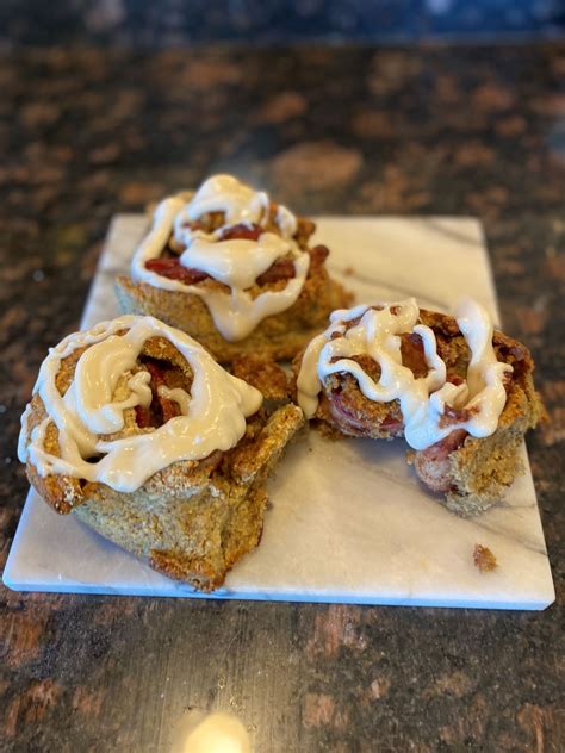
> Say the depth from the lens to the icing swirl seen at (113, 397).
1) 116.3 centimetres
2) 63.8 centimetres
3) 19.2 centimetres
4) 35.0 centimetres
4)
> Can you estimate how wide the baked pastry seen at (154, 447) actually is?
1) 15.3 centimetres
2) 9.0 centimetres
2)
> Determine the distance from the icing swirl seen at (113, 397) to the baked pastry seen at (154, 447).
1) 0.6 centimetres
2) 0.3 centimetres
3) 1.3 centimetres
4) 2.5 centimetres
4)
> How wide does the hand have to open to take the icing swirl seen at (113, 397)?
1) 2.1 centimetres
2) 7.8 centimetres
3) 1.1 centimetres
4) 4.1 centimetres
2)
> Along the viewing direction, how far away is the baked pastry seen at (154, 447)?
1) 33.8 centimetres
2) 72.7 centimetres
1)
